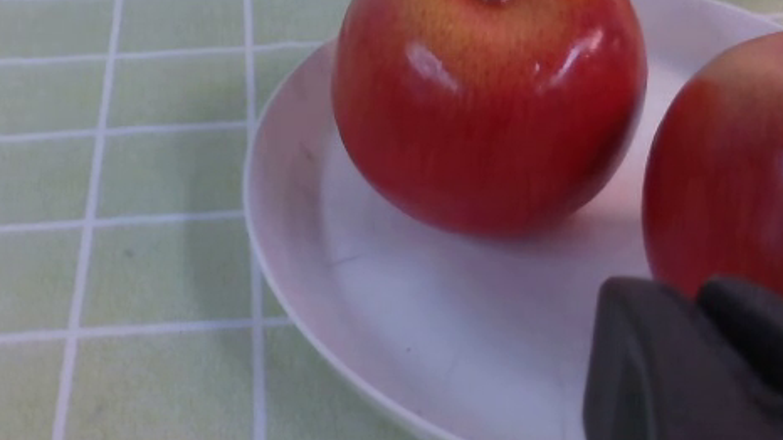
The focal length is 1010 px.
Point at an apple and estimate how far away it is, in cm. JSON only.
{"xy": [489, 71], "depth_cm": 23.2}
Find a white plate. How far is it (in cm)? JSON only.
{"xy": [459, 335], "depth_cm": 25.8}
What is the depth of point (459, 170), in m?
0.24
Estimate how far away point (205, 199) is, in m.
0.30
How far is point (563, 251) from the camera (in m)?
0.28
